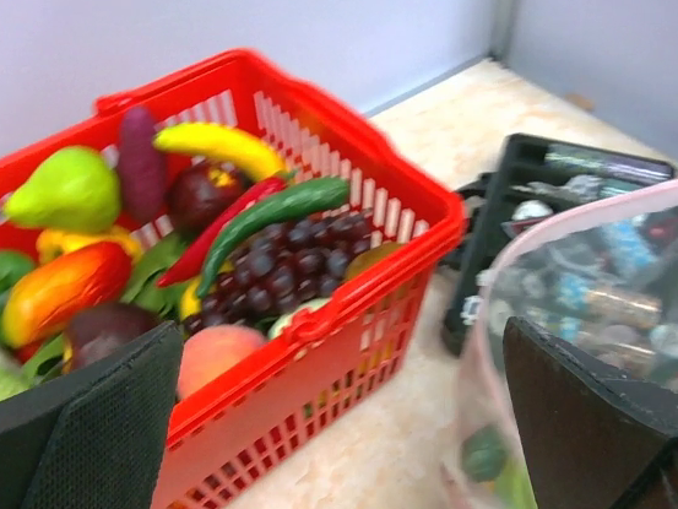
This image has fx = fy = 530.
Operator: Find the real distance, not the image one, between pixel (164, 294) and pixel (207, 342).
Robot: 6.4 inches.
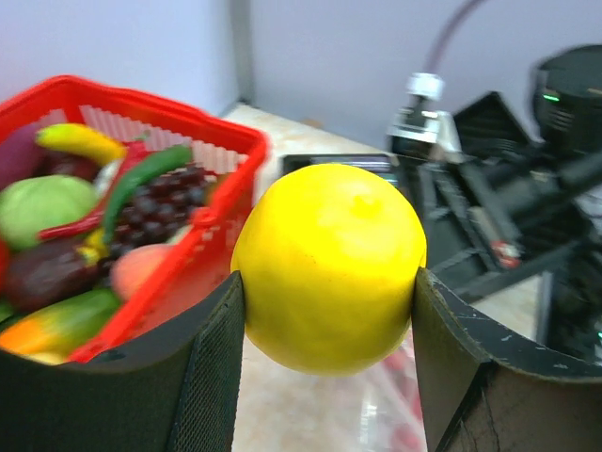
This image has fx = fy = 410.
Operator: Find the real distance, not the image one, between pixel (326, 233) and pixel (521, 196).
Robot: 9.1 inches.
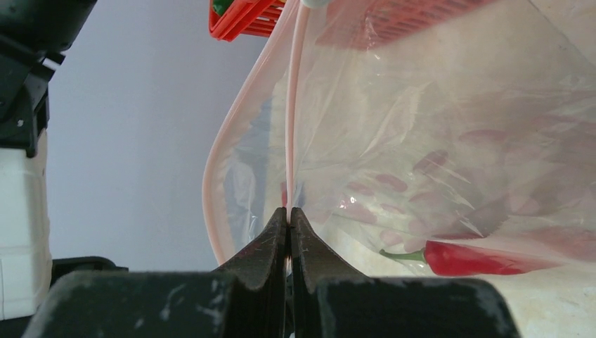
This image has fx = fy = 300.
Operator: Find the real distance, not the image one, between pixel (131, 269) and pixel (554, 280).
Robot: 29.6 inches.
